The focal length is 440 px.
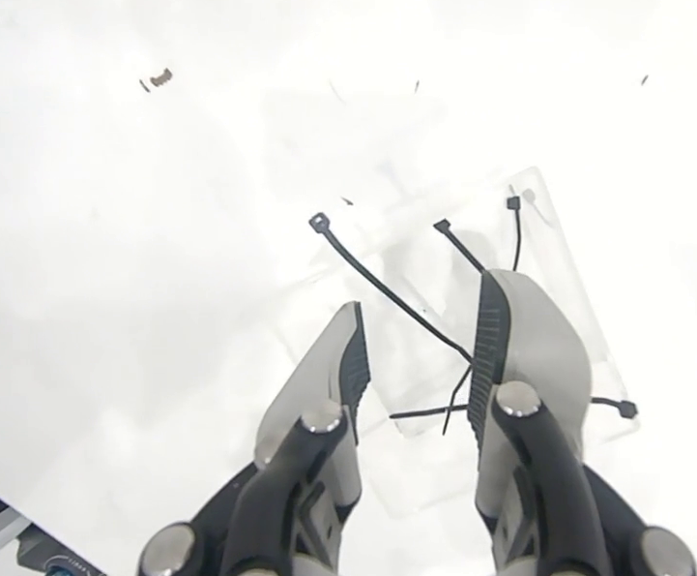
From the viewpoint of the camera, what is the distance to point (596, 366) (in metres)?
0.17

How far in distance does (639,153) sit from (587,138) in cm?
2.0

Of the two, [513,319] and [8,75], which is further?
[8,75]

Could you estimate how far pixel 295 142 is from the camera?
0.17 meters

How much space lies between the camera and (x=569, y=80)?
0.14m

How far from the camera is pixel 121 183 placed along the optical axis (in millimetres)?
183

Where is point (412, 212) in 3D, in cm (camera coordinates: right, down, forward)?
(2.6, -2.8, 16.4)

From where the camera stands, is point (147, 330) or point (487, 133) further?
point (147, 330)

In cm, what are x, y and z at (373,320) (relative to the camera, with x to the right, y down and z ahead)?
(1.2, 1.4, 17.9)

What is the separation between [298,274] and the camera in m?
0.18

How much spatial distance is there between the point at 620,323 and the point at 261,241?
149 millimetres

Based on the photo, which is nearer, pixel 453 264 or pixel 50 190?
pixel 453 264

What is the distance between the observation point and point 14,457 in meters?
0.23

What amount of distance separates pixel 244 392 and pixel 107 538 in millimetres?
114

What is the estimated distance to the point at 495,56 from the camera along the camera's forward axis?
0.14 meters

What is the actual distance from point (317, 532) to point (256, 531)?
13 mm

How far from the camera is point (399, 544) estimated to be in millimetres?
208
